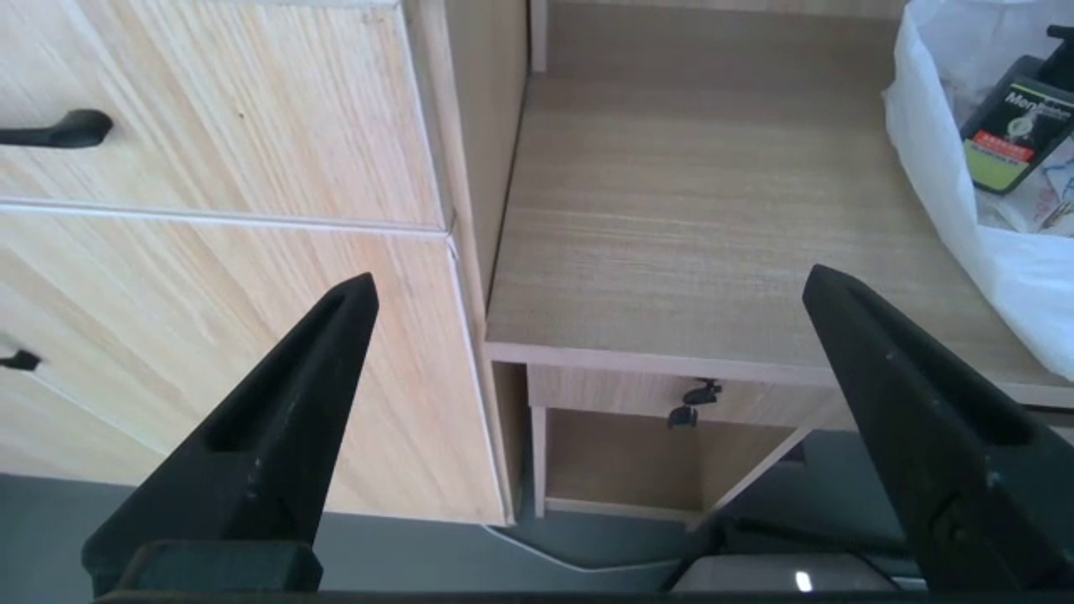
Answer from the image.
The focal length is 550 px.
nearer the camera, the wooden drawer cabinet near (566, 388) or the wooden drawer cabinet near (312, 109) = wooden drawer cabinet near (312, 109)
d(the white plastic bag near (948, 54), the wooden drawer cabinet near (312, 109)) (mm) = 575
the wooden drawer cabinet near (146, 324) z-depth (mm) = 438
